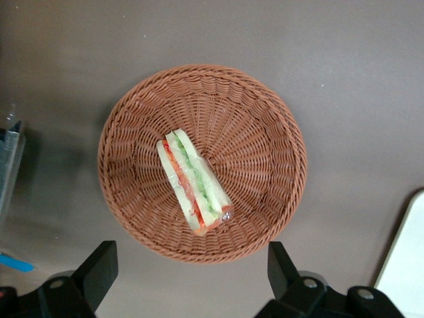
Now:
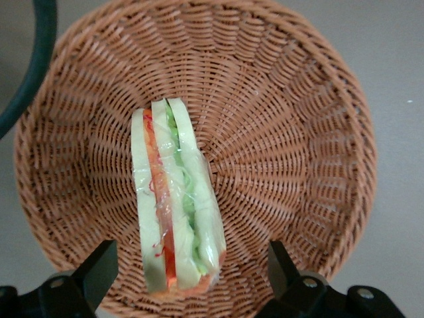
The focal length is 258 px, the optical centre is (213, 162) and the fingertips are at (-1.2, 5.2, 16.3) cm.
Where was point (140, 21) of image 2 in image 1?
[161, 87]
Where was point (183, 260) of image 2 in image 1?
[205, 213]
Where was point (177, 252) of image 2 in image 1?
[201, 210]
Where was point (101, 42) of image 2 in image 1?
[140, 101]
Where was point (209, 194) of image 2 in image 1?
[210, 178]
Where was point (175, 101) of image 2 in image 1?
[178, 131]
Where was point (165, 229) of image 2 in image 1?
[193, 201]
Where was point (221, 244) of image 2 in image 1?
[223, 202]
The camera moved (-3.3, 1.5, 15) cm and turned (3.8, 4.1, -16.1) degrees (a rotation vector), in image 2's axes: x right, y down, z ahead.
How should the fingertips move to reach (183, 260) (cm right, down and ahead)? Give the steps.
In image 1: (205, 213)
Lens distortion: small
Corrected for the turn = (205, 213) rotated by (-3.8, -4.1, 16.1) degrees = (170, 224)
Shift in y = 224 - 260 = -36 px
Pixels from centre = 224 - 162 = 62 px
Depth = (focal length * move down - pixels from centre * move ahead) / shift = (258 * 1.5 - 62 * 15) / (-36) = (387 - 930) / (-36) = -543 / (-36) = 15.1 cm
Right of the camera = (x - centre x) * depth / focal length = (183 - 213) * 15.1 / 258 = -1.8 cm
Down from the camera = (y - centre y) * depth / focal length = (260 - 162) * 15.1 / 258 = 5.7 cm
From the fingertips = (right, down, depth) - fingertips = (-1.8, 5.7, 15.1) - (-1.2, 5.2, 16.3) = (-0.6, 0.5, -1.2) cm
Would the fingertips close on that exact spot? yes
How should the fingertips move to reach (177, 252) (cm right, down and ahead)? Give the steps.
In image 1: (201, 210)
Lens distortion: small
Corrected for the turn = (201, 210) rotated by (-3.8, -4.1, 16.1) degrees = (167, 220)
Shift in y = 220 - 252 = -32 px
Pixels from centre = 220 - 162 = 58 px
Depth = (focal length * move down - pixels from centre * move ahead) / shift = (258 * 1.5 - 58 * 15) / (-32) = (387 - 870) / (-32) = -483 / (-32) = 15.1 cm
Right of the camera = (x - centre x) * depth / focal length = (177 - 213) * 15.1 / 258 = -2.1 cm
Down from the camera = (y - centre y) * depth / focal length = (252 - 162) * 15.1 / 258 = 5.3 cm
From the fingertips = (right, down, depth) - fingertips = (-2.1, 5.3, 15.1) - (-1.2, 5.2, 16.3) = (-0.9, 0.1, -1.2) cm
Would the fingertips close on that exact spot? yes
